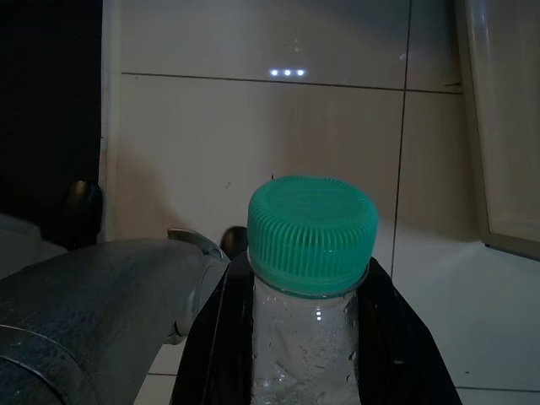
**Question:** Measured side to side, is the green ribbed cap seen at (312, 225) larger than 6.2 cm?
**Answer:** nope

**Question:** Estimate the distance from the camera to the green ribbed cap seen at (312, 225). (in cm) No need to be exact. Reply in plain English.
**Answer:** Looks like 7 cm.

